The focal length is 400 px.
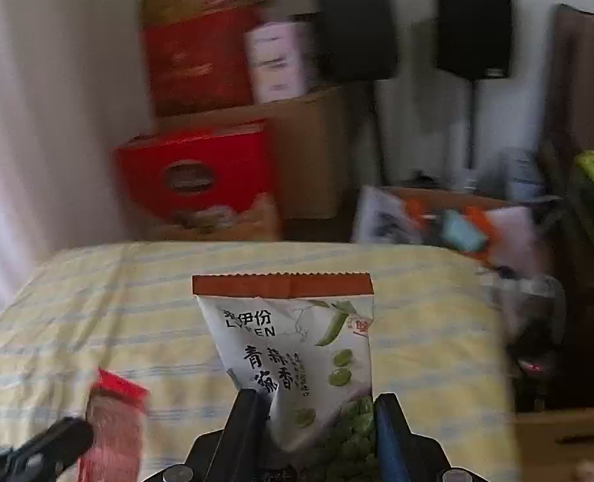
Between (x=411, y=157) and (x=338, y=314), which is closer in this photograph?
(x=338, y=314)

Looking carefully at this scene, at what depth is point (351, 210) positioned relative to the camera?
878 millimetres

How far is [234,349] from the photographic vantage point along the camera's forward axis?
10.1 centimetres

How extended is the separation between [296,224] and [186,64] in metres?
0.413

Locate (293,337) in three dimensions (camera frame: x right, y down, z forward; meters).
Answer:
(-0.001, 0.024, 0.100)

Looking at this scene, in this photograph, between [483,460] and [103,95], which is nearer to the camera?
[483,460]

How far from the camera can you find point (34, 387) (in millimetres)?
322

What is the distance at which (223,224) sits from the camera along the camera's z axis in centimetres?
80.5

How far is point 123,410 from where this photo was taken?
0.632 feet

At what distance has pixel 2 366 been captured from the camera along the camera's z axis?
35.6 cm

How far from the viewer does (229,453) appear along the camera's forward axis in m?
0.075

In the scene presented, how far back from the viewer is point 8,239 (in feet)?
1.711

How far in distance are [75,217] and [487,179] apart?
1.026 metres

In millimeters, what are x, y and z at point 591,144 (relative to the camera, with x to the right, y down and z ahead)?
(635, -239, 687)

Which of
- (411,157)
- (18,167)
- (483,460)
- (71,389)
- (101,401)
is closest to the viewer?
(101,401)

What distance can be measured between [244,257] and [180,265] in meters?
0.080

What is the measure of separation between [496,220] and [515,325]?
0.839ft

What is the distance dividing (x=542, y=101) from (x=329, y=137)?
60.0cm

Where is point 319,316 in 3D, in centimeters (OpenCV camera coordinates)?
(0.6, 2.0, 10.2)

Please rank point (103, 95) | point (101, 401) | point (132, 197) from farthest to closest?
point (132, 197), point (103, 95), point (101, 401)

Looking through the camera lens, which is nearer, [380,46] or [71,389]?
[71,389]

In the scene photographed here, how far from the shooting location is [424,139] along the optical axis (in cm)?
106.9

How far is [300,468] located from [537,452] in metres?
0.415
